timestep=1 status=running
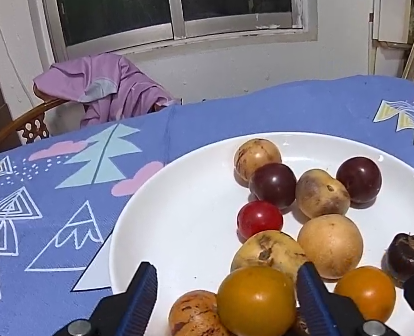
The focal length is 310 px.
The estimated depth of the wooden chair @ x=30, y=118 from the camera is 90.6 centimeters.
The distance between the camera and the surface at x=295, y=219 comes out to 23.6 centimeters.
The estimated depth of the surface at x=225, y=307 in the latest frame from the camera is 12.6 centimeters.
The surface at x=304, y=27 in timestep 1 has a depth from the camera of 125.5 centimeters.
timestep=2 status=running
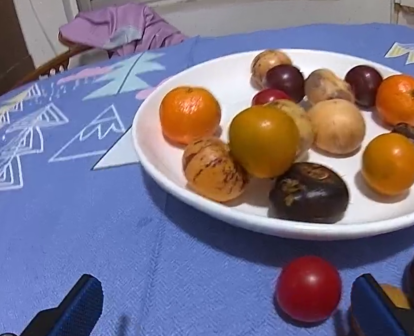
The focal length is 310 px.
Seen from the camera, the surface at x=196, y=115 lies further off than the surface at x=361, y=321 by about 12.5 centimeters.
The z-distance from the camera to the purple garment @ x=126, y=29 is 90.1 centimeters.
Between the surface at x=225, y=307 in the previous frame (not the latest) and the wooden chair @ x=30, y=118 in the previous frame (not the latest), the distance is 101.3 centimeters.
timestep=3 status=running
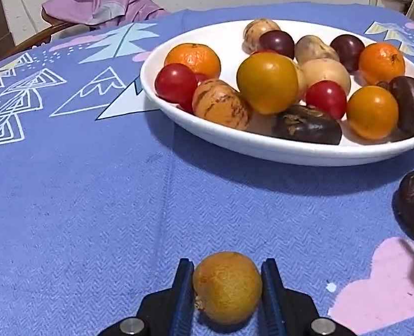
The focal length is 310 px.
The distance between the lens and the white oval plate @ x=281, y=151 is 15.4 centimeters.
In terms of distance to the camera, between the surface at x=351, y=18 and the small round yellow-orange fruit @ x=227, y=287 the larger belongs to the surface at x=351, y=18.
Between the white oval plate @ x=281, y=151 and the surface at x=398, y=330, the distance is 10.8 centimeters.
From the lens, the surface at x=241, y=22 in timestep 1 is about 125.2 centimeters away.
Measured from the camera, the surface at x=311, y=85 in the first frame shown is 48.7 centimeters away.
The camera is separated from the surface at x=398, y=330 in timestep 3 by 10.8 centimeters.
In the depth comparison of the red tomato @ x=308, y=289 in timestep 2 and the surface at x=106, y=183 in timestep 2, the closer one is the red tomato @ x=308, y=289 in timestep 2.
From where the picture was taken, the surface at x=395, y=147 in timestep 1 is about 32.1 centimeters away.
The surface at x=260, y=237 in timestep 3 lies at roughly 15.5 centimeters from the camera.
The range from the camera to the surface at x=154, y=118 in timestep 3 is 24.7 centimeters.
